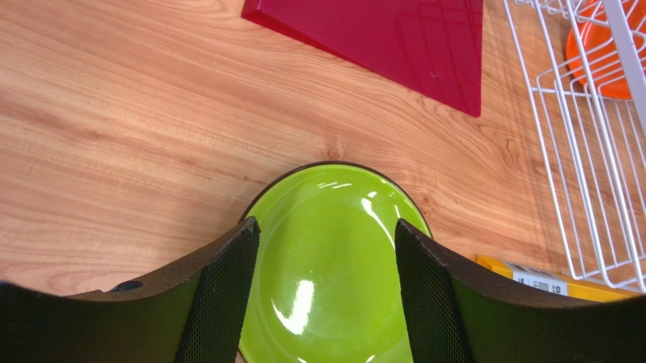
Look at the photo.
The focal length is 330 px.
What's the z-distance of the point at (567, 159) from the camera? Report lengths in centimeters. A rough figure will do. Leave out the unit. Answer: 38
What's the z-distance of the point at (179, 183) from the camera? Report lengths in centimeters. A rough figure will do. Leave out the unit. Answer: 21
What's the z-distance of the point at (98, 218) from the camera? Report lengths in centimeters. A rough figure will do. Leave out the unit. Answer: 19
